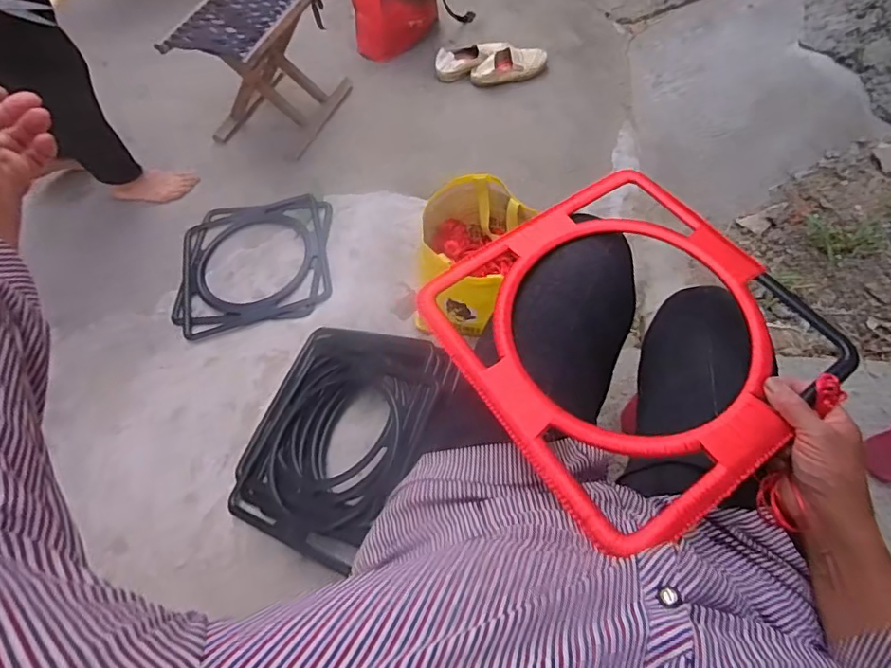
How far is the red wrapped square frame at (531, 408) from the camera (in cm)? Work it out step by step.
Edges: (530, 217), (743, 483)
True span ≈ 34.1 cm
Apparent span = √((743 - 530)² + (483 - 217)²) = 341 px
Focal length ≈ 540 px
Depth = focal length × true span / apparent span = 540 × 34.1 / 341 = 54.0 cm
